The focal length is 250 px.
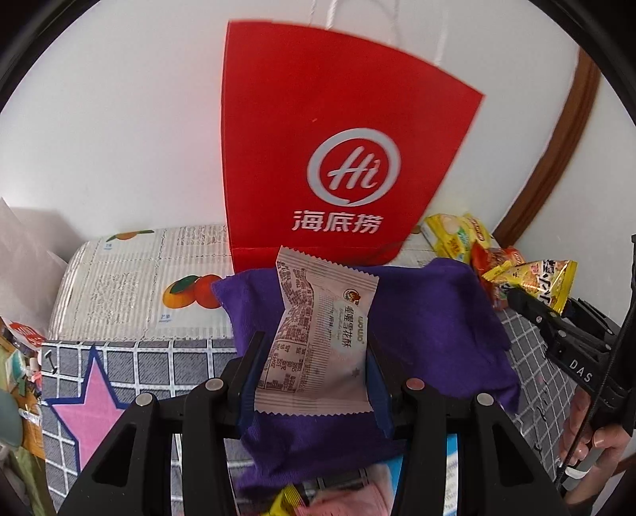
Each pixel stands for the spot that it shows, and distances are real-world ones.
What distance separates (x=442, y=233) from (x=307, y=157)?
298 mm

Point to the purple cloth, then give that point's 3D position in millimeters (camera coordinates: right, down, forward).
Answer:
(429, 318), at (158, 57, 299)

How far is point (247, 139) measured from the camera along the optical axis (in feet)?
0.514

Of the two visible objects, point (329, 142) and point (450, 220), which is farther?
point (450, 220)

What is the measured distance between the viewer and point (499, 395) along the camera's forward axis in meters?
0.213

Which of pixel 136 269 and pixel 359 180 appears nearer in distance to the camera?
pixel 359 180

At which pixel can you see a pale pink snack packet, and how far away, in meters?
(322, 337), 0.096 meters

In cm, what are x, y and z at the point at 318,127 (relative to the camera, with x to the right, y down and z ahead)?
(0.4, -11.1, 15.8)

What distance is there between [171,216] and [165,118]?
5.90 inches

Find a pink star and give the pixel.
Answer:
[95, 401]

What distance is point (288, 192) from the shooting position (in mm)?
208

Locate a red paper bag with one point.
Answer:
[330, 159]

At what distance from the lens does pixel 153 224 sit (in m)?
0.308

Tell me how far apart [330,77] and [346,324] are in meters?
0.158

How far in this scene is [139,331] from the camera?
0.220 metres

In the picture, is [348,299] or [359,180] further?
[359,180]

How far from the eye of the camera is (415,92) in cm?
13.9

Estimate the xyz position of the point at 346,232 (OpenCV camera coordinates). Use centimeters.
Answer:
(3.7, -4.8, 26.4)

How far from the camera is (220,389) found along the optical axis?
0.071 meters

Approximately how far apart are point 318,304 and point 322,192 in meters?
0.141

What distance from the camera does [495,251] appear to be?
13.02 inches
